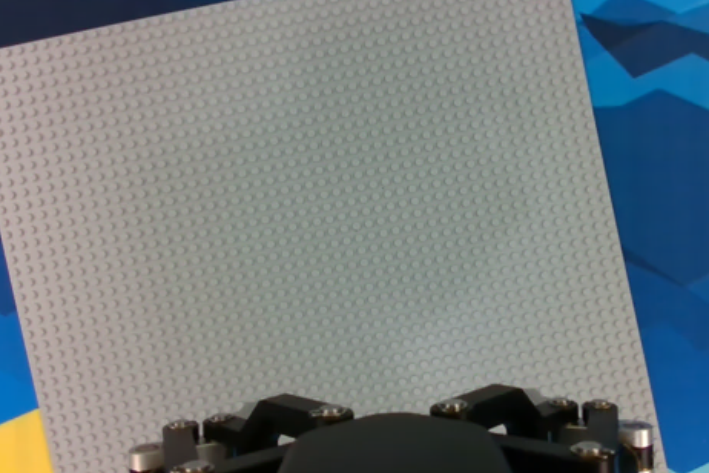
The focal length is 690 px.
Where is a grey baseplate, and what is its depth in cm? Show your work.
Location: (295, 166)
Edge pixels: (16, 298), (604, 178)
Apparent size = √((604 - 16)² + (298 - 178)²) = 600 px
Actual size ≈ 37.8 cm
Depth = focal length · actual size / apparent size = 690 · 37.8 / 600 = 43.5 cm
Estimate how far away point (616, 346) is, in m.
0.444
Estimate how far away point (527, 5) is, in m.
0.441
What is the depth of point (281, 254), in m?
0.439
